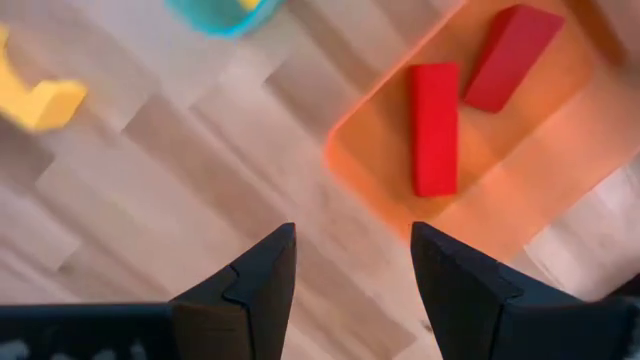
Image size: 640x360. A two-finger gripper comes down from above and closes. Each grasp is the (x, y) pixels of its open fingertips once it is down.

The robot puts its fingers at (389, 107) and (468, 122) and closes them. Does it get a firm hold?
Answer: Yes

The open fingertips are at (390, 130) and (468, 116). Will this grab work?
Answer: Yes

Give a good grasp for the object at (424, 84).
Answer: [[394, 134], [464, 126]]

